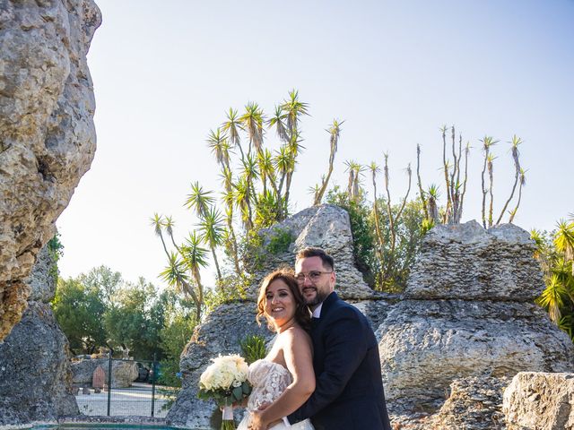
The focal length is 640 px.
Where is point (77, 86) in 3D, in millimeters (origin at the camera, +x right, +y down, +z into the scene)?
(-1501, -923, 4590)

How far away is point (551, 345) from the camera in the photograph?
41.4ft

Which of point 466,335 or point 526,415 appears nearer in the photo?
point 526,415

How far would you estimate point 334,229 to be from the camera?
52.3 ft

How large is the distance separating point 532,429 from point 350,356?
16.2 feet

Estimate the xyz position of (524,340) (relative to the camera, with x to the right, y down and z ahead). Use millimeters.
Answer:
(4631, 2460, 12500)

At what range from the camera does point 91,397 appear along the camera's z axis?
24578 millimetres

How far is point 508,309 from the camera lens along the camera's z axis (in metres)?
13.2

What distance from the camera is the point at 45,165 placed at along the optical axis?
4.18 m

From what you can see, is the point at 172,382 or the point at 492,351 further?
the point at 172,382

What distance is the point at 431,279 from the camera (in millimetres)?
13516

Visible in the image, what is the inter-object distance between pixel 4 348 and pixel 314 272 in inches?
548

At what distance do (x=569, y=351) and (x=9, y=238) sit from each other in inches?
463

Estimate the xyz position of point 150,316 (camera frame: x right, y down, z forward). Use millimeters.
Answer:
(-9372, 6975, 43875)

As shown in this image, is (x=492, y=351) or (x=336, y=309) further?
(x=492, y=351)

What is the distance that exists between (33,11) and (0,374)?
13.8 metres

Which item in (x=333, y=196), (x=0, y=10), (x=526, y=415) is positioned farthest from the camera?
(x=333, y=196)

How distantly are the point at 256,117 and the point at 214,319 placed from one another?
521 inches

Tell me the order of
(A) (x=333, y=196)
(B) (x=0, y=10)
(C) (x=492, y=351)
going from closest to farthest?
(B) (x=0, y=10) → (C) (x=492, y=351) → (A) (x=333, y=196)

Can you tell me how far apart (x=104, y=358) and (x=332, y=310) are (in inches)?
1099

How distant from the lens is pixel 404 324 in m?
13.0

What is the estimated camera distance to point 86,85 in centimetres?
474

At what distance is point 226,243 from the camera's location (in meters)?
22.0
